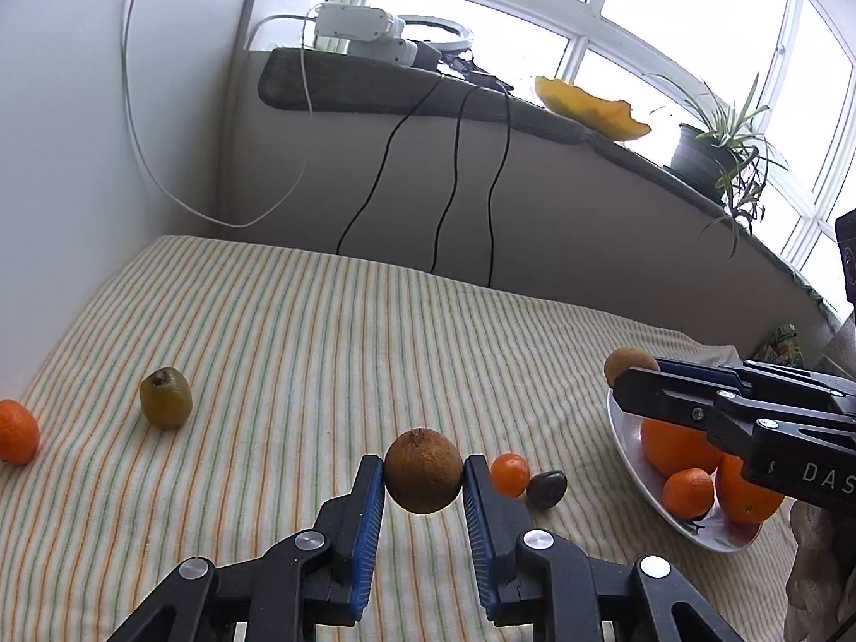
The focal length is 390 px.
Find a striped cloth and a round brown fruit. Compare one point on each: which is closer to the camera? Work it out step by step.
Striped cloth: pixel (305, 338), depth ≈ 26.6 cm
Round brown fruit: pixel (423, 458), depth ≈ 11.2 cm
Comparison: 11.2 < 26.6
Answer: round brown fruit
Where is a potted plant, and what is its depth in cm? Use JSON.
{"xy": [715, 149], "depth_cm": 42.2}
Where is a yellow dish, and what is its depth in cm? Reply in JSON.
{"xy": [595, 108], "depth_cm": 40.9}
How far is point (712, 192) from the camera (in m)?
0.499
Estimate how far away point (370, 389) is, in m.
0.251
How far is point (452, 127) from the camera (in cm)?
41.1
